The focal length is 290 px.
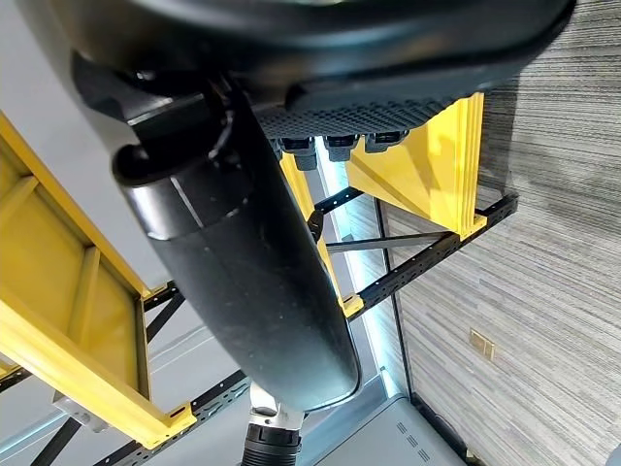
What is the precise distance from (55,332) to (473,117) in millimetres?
794

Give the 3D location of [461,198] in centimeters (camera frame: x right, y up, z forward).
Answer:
(35.0, 9.8, 68.1)

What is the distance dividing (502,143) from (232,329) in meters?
0.898

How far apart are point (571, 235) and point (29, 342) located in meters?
1.047

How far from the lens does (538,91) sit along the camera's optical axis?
644 millimetres

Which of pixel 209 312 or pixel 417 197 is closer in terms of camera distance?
pixel 209 312

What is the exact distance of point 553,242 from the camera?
748mm

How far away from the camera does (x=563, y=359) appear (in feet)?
2.846

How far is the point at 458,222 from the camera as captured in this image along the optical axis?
0.715 metres

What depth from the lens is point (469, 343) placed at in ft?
3.966

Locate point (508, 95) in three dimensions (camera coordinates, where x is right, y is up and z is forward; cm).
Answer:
(46.9, 34.2, 69.7)

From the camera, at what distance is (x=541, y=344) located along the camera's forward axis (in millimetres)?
908

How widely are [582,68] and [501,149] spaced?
228 mm

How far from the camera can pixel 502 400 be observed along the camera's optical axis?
1186 millimetres

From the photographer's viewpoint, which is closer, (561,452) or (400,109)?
(400,109)

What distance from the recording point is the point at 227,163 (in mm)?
50

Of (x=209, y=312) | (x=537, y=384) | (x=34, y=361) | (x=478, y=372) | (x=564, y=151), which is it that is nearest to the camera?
(x=209, y=312)

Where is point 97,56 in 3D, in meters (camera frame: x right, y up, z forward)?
(-0.032, 0.028, 0.045)

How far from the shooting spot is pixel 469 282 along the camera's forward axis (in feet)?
3.478

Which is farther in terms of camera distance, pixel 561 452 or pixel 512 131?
pixel 561 452

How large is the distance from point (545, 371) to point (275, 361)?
3.980 feet

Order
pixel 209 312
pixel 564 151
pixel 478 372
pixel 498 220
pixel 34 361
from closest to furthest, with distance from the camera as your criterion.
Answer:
pixel 209 312, pixel 34 361, pixel 564 151, pixel 498 220, pixel 478 372

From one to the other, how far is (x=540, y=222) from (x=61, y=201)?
116.8cm
